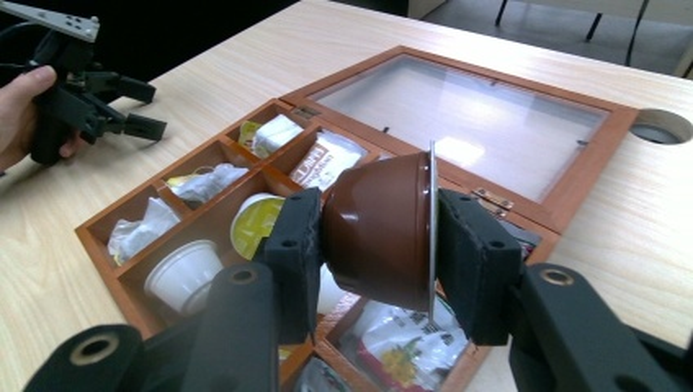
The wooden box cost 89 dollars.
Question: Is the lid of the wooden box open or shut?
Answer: It is open.

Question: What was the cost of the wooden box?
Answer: 89 dollars

Question: Find the real distance, not the image one, between the point at (582,67) and the brown coffee capsule @ (384,234). In m, please. No need to be exact. Leave out the unit.
Answer: 0.42

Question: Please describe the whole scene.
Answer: A black gripper holds a brown capsule above an open wooden box on a light wood table. The box has a clear-windowed lid and compartments holding small packets and capsules. At the left, a person's hand holds another black device.

Question: Could you estimate how far the brown coffee capsule @ (384,234) is from the camera in m? No need to be exact. Leave out the unit.
Answer: 0.09

Question: So how far away from us is the point at (582,67) in this picture in m? No need to be exact. Leave out the unit.
Answer: 0.38

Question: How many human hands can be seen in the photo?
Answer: One human hand can be seen.

